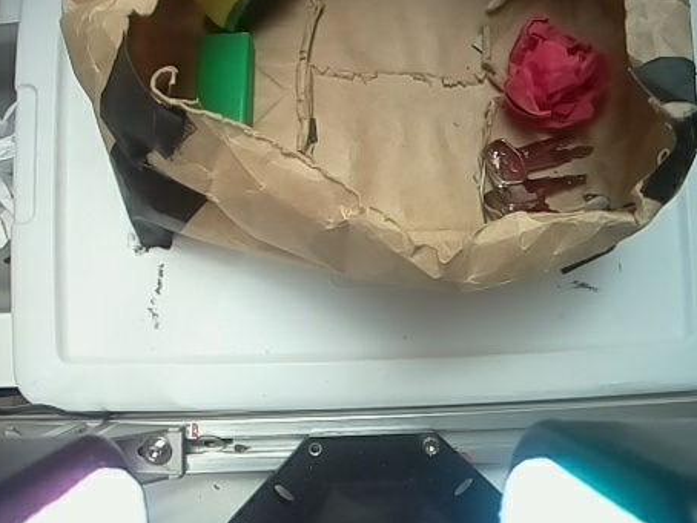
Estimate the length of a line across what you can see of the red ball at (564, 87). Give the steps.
True size ~ 5.4 cm
Endpoints: (510, 53), (597, 108)
Size in pixels = sqrt((597 - 510)**2 + (108 - 53)**2) = 103 px
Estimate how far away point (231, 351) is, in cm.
27.7
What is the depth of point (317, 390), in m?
0.274
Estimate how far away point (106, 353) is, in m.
0.279
